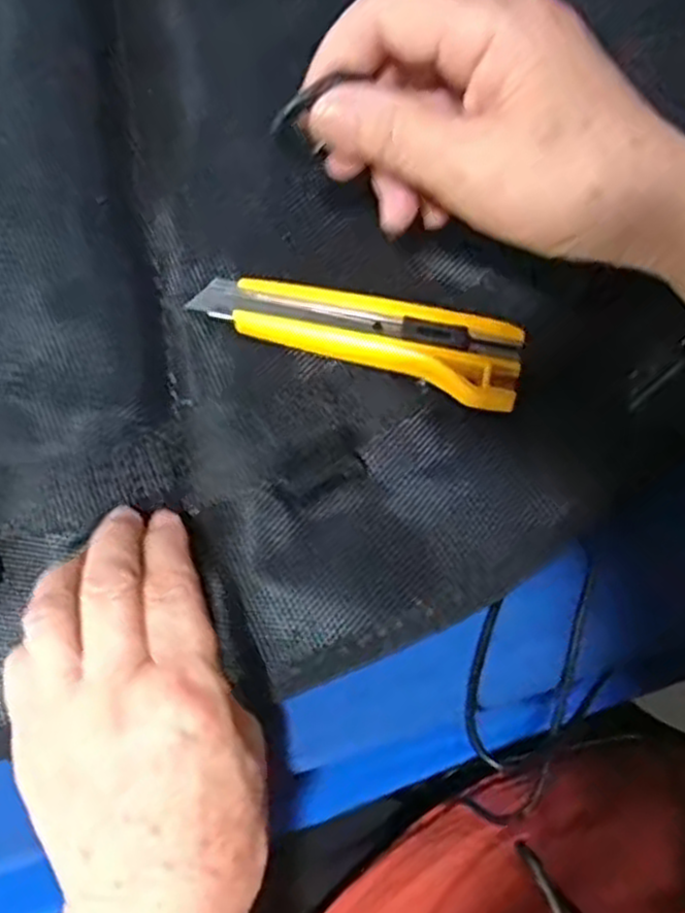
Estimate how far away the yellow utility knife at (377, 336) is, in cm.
35.6
